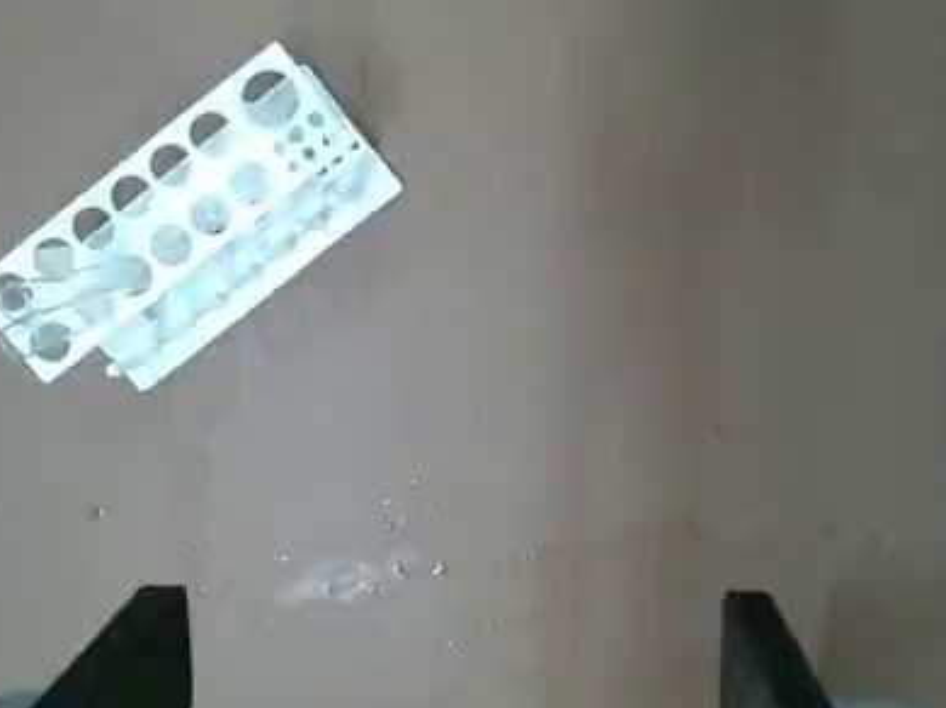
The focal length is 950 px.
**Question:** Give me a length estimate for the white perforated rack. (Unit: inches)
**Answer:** approximately 8.9 inches

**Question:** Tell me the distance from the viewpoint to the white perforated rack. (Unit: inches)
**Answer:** approximately 20.3 inches

